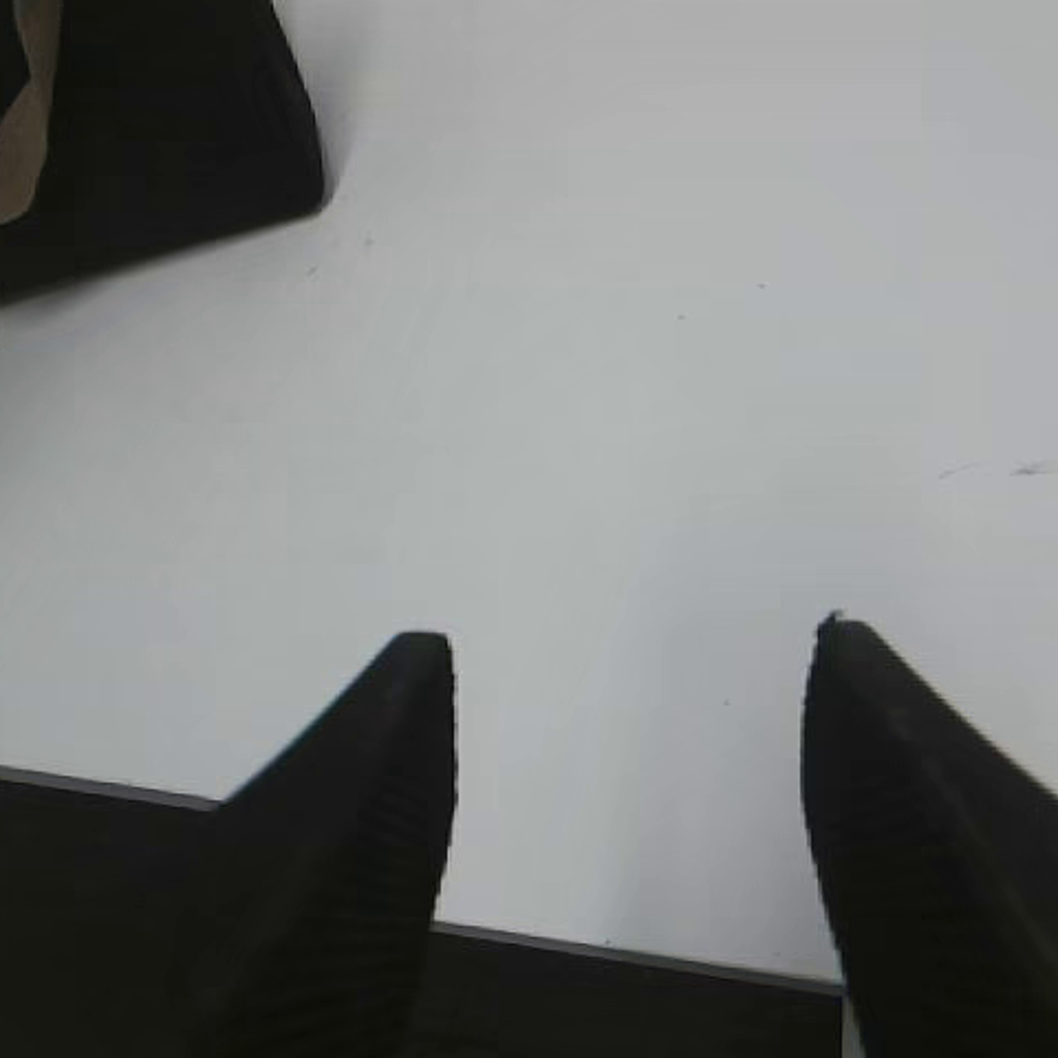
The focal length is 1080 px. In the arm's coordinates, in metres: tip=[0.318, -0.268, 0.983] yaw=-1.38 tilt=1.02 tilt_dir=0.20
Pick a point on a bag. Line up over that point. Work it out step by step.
Bag: pixel (135, 135)
Where the gripper would land: (637, 1020)
Offset right in the image ≈ -0.184 m
Offset up in the image ≈ 0.298 m
Image right, in the arm's axes = (cos(yaw), sin(yaw)) = (cos(-1.38), sin(-1.38)) = (0.190, -0.982)
Image up, in the arm's axes = (-sin(yaw), cos(yaw)) = (0.982, 0.190)
Move = offset right × image right + offset up × image up = -0.184 × (0.190, -0.982) + 0.298 × (0.982, 0.190) = (0.258, 0.237) m
New position = tip + move = (0.318, -0.268) + (0.258, 0.237) = (0.576, -0.031) m
Distance to move = √(0.258² + 0.237²) = 0.350 m
Already lined up (within 0.02 m)? 0.350 ≥ 0.02, so no
